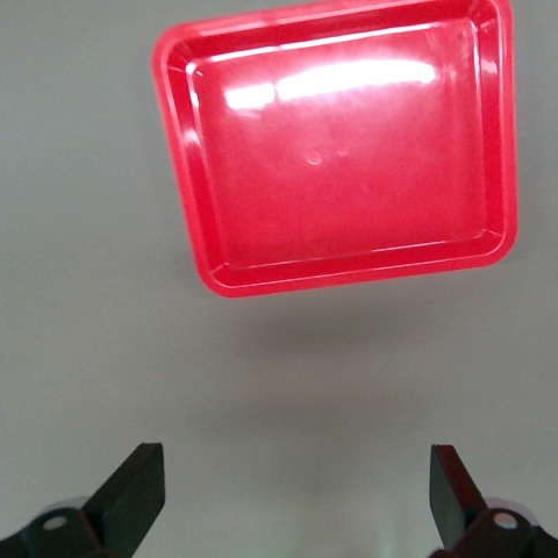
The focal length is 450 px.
To grasp the red tray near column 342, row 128, the jaws have to slide right.
Along the gripper's pointing direction, the red tray lies ahead of the fingertips by 30.6 centimetres.
Judging by the wrist camera, the tool tip reaches alignment with the red tray by moving up.
